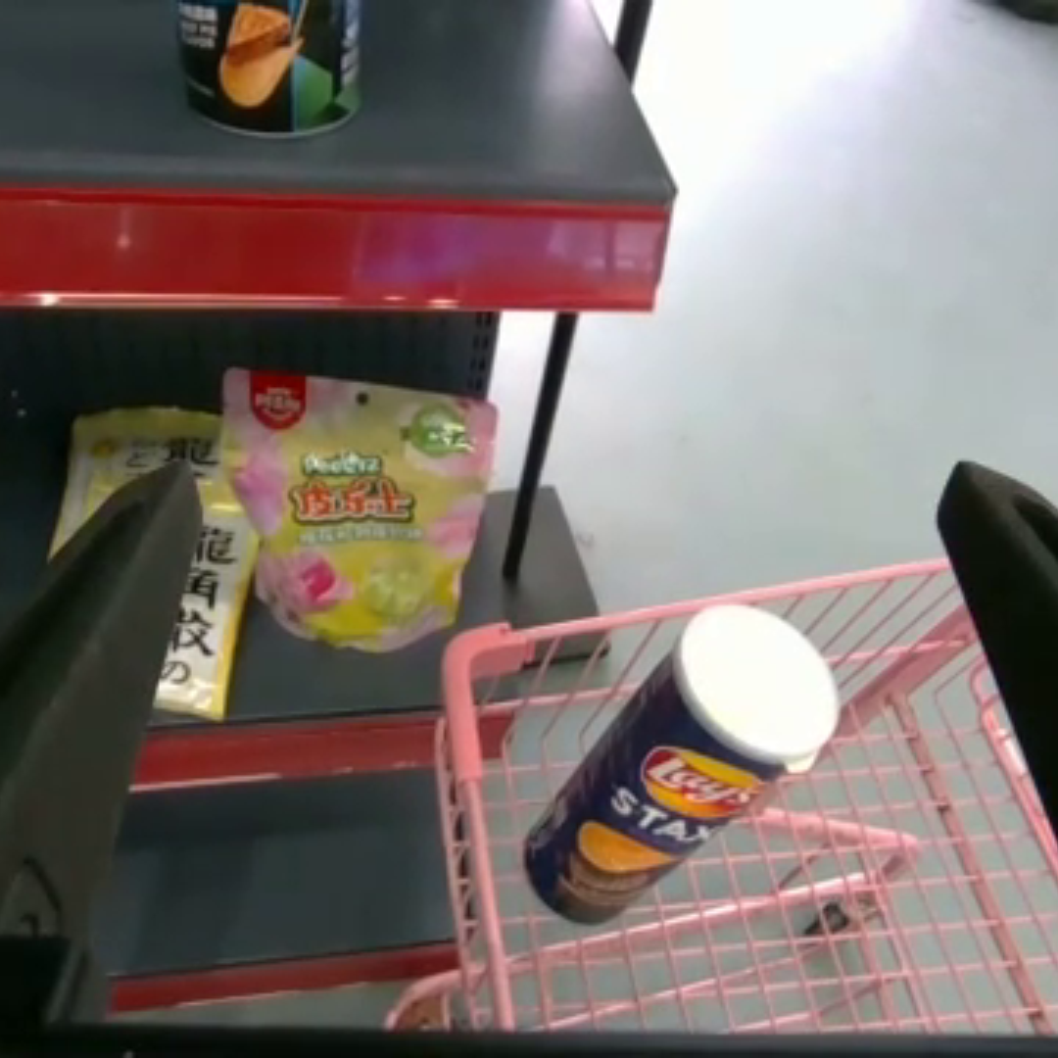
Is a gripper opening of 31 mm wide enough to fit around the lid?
no
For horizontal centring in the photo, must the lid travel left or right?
left
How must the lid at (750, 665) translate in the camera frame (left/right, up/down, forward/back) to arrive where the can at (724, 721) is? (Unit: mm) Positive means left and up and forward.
15, -18, -17
